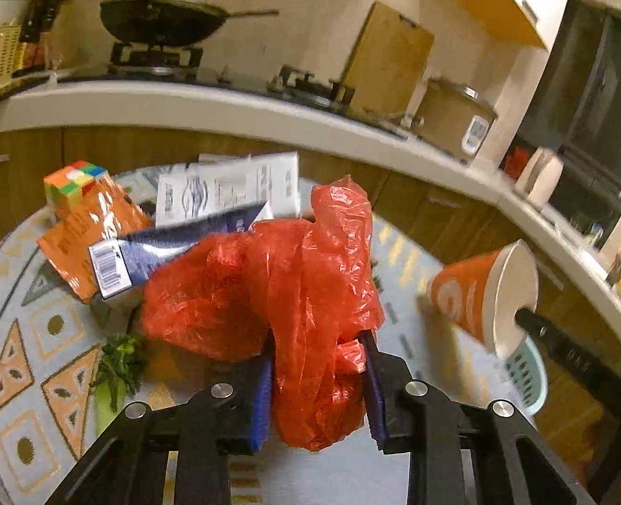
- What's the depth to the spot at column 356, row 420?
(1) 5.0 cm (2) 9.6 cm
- (2) 9.6 cm
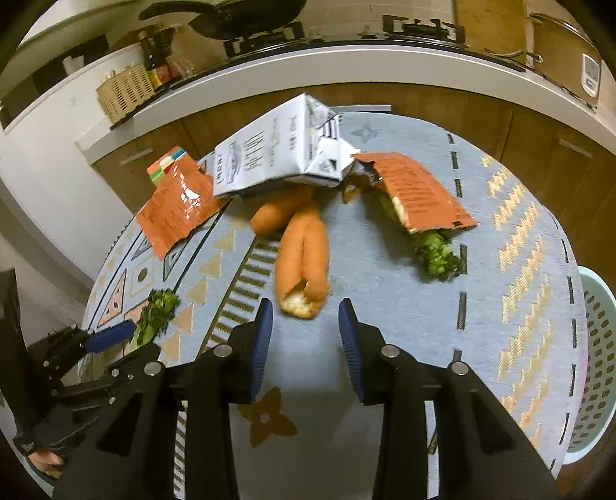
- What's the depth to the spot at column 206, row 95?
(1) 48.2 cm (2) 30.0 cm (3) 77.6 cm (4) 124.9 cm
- (2) 30.0 cm
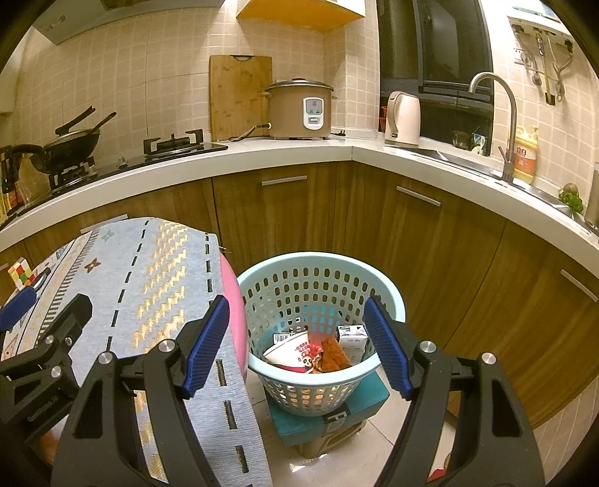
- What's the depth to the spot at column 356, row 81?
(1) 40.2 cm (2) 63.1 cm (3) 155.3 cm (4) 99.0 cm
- (4) 99.0 cm
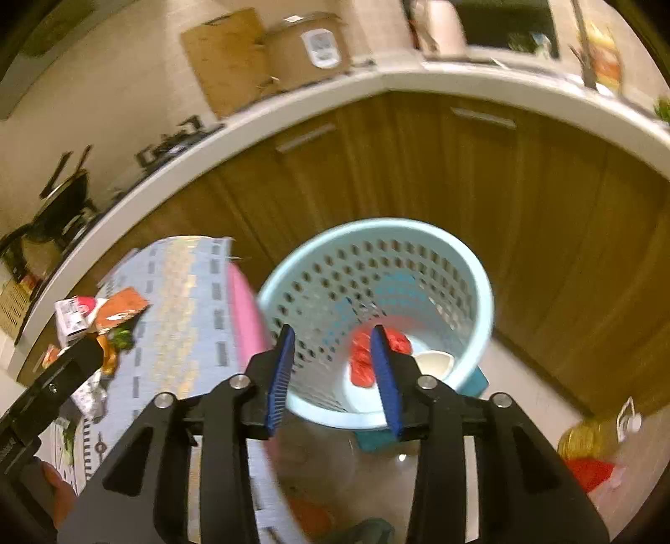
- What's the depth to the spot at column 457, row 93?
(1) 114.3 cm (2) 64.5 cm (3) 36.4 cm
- (3) 36.4 cm
